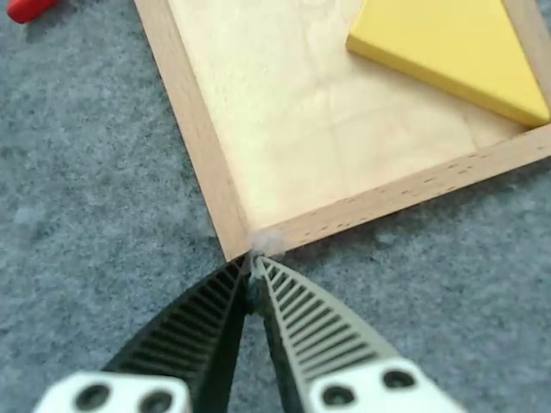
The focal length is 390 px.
Q: depth of pixel column 530, row 108
[cm] Reply in plain English.
A: Along the camera's viewing axis, pixel column 530, row 108 is 11.8 centimetres out.
Q: is pixel column 294, row 60 closer than 7 centimetres to the camera
Reply YES or NO.
A: NO
Q: Depth to pixel column 388, row 77, please. [cm] Reply in plain English.
A: The depth of pixel column 388, row 77 is 13.0 centimetres.
Q: If you measured straight from pixel column 388, row 77 to pixel column 269, row 21 with a ruler, what would you get? [cm] Reply in plain English.
A: The straight-line distance between pixel column 388, row 77 and pixel column 269, row 21 is 4.5 centimetres.
Q: Say the depth of pixel column 168, row 143. [cm] Reply in plain English.
A: Pixel column 168, row 143 has a depth from the camera of 13.8 centimetres.
Q: Work out how far pixel column 85, row 170 is from the camera's viewpoint. [cm] Reply in plain English.
A: The image puts pixel column 85, row 170 at a depth of 14.0 centimetres.
Q: Estimate how far from the lens pixel column 298, row 88 is. [cm] Reply in plain English.
A: Pixel column 298, row 88 sits 13.3 centimetres from the camera.
Q: What's the distance to pixel column 269, row 21 from the camera position? [cm] Reply in plain English.
A: The distance between the lens and pixel column 269, row 21 is 13.5 centimetres.
